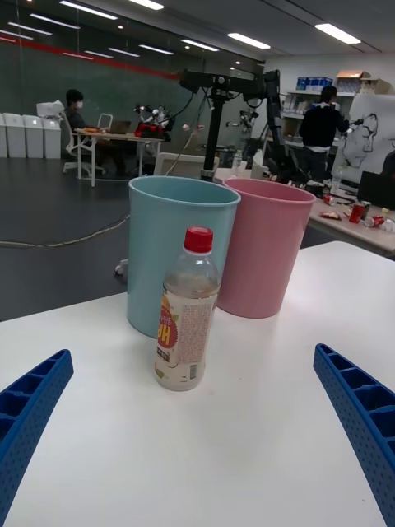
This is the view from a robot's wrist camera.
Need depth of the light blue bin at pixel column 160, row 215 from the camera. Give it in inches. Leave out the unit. 16.3
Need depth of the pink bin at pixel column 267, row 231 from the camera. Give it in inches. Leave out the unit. 20.3
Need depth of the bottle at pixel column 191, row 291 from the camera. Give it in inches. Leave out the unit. 14.0
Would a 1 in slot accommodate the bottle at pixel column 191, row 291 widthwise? nope
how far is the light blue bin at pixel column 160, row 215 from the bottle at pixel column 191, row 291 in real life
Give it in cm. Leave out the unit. 11.8
